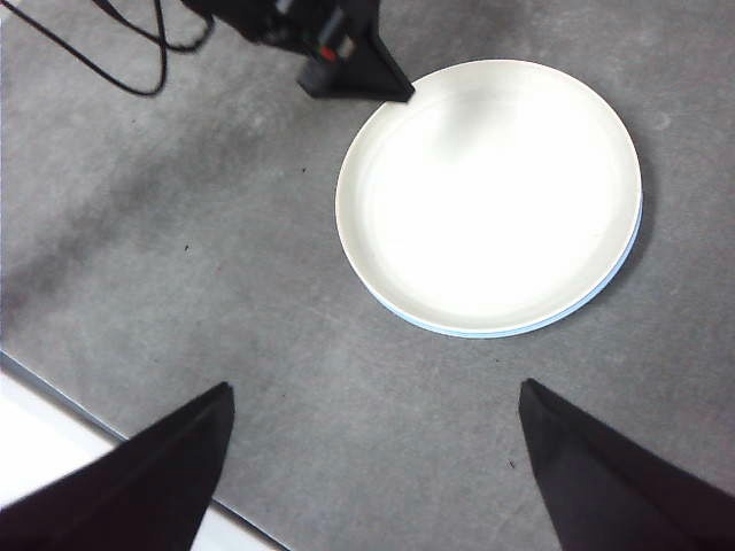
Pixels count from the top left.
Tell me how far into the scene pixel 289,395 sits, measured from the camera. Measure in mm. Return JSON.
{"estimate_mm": 367}

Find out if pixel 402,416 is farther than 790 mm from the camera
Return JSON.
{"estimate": false}

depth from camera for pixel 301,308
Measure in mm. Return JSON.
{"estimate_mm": 391}

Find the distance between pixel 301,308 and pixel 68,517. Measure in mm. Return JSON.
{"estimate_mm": 321}

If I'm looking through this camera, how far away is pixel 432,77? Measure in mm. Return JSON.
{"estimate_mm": 411}

